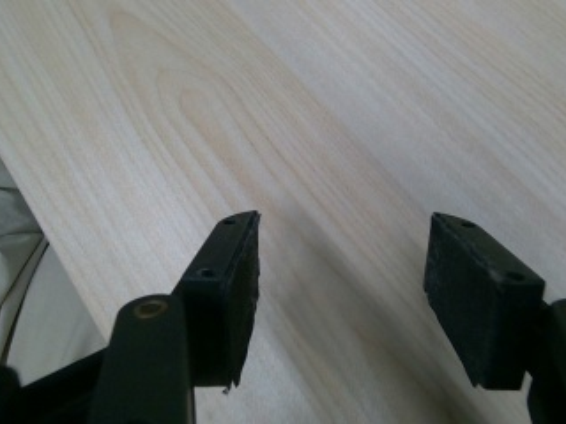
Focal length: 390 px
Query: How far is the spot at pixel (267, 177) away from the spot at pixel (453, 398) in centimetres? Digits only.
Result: 8.7
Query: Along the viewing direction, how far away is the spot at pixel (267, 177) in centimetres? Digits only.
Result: 13.0
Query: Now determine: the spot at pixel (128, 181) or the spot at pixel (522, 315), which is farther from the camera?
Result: spot at pixel (128, 181)
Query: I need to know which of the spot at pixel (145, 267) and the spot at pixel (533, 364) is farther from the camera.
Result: spot at pixel (145, 267)
